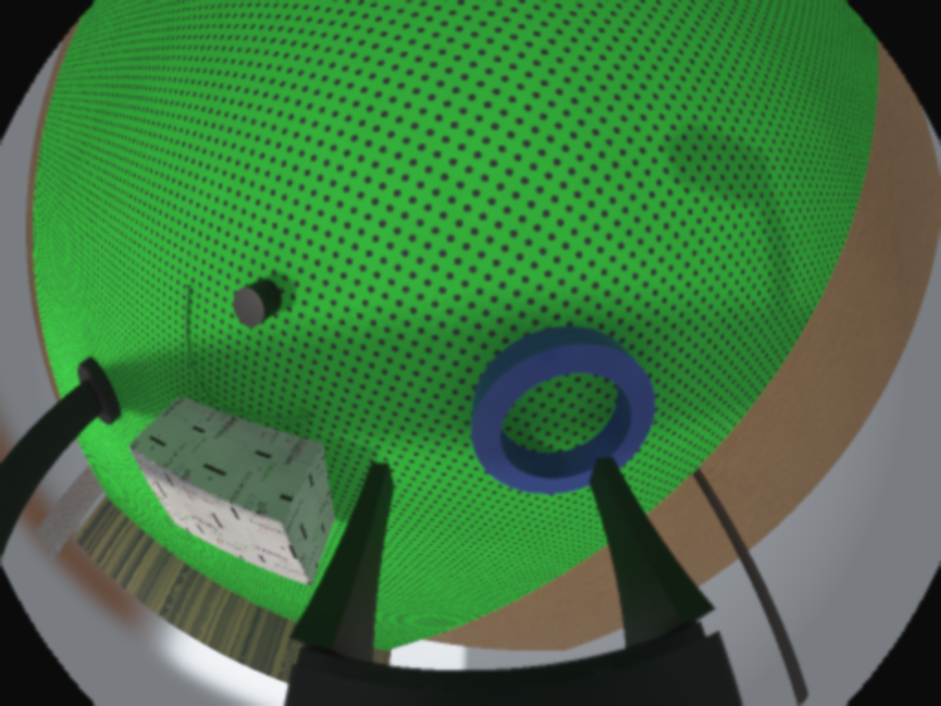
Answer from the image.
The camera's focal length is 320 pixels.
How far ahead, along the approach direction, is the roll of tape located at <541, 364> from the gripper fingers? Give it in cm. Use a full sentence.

The fingertips would come level with the roll of tape located at <541, 364> after a forward move of 5.0 centimetres.

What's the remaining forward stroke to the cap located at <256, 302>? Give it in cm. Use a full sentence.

Along where the gripper points, the separation between its tips and the cap located at <256, 302> is 5.9 centimetres.

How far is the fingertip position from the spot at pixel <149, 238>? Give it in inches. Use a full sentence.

The separation between the fingertips and the spot at pixel <149, 238> measures 10.9 inches.

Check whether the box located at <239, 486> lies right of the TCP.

No.

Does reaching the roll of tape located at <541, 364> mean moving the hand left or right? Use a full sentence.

To reach the roll of tape located at <541, 364>, the hand has to go right.

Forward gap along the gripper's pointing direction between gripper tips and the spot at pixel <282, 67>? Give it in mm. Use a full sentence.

The spot at pixel <282, 67> lies ahead of the gripper tips, along the gripper axis, by 82 millimetres.

